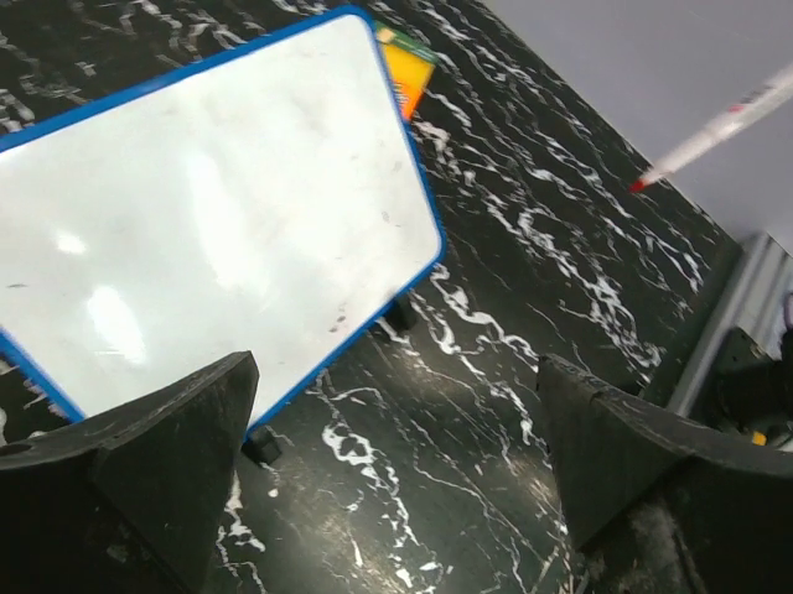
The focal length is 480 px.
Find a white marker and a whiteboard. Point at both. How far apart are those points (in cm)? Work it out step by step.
White marker: at (761, 102), depth ≈ 19.1 cm
Whiteboard: at (236, 203), depth ≈ 29.3 cm
Difference across the image ≈ 24.5 cm
Depth difference = 29.3 - 19.1 = 10.2 cm
Total distance = √(difference across the image² + depth difference²) = √(24.5² + 10.2²) = 26.5 cm
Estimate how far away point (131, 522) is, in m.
0.08
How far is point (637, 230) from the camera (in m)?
0.59
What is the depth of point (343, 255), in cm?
35.8
